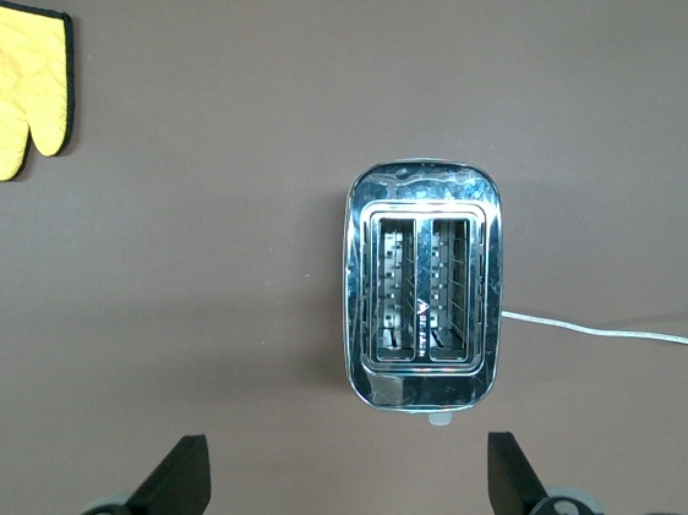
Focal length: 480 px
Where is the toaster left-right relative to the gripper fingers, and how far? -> 55mm right.
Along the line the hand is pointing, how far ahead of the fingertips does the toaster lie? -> 299mm.
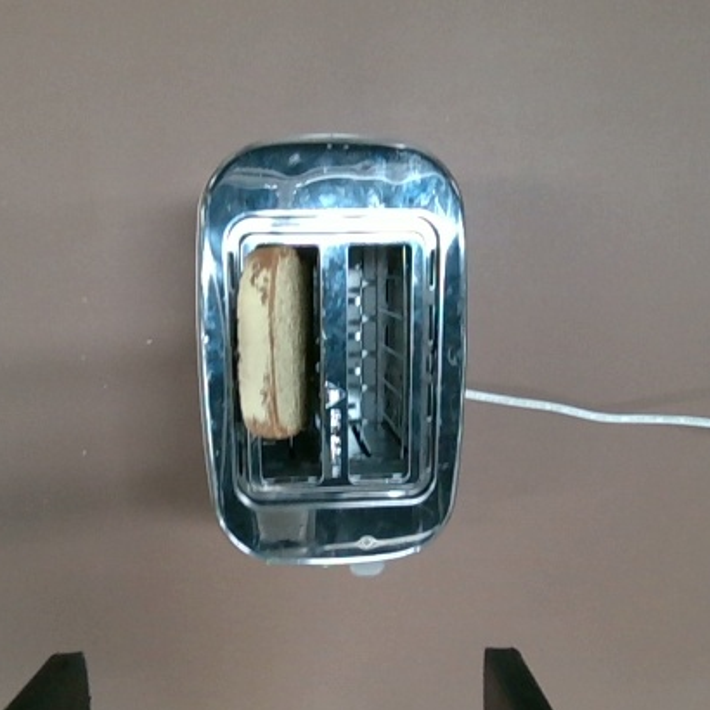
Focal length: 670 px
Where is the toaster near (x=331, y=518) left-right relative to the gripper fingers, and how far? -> 13mm right.
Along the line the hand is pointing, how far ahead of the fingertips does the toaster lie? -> 235mm.
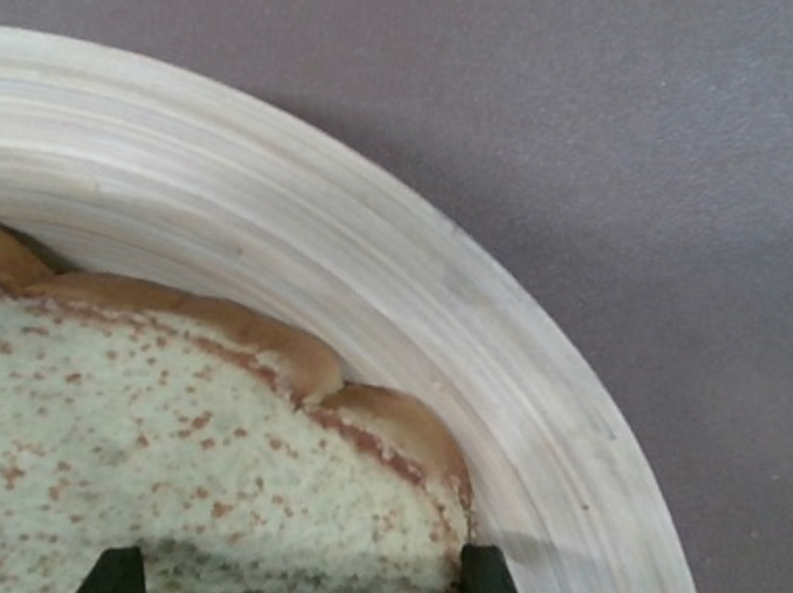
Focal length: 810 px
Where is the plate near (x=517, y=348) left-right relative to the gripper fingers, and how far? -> 39mm right.
